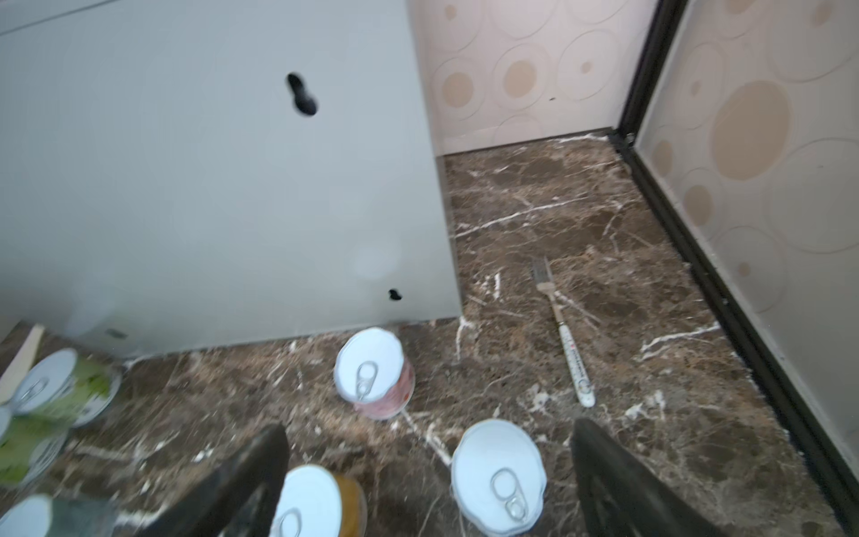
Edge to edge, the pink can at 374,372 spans 9.2 centimeters.
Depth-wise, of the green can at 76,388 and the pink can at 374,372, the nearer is the pink can.
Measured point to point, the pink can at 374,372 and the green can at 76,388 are 40.6 centimeters apart.
